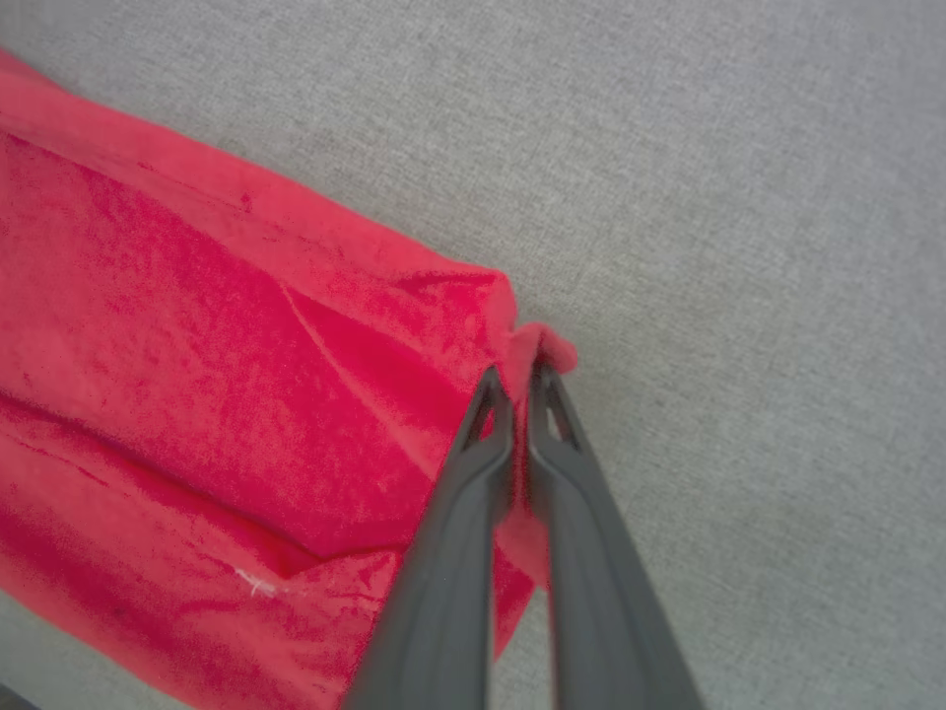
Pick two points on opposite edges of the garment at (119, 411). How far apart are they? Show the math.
Actual size ≈ 17.4 cm
Edge pixels: (27, 606), (240, 160)
Apparent size = √((240 - 27)² + (606 - 160)²) = 494 px
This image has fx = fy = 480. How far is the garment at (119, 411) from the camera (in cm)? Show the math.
Distance from the camera = focal length · actual size / apparent size = 480 · 17.4 / 494 = 16.9 cm
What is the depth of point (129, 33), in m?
0.181
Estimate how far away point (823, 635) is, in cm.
16.4
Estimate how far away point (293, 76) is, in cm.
17.8
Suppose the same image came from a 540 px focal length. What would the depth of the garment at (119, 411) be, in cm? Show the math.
Distance from the camera = focal length · actual size / apparent size = 540 · 17.4 / 494 = 19.0 cm
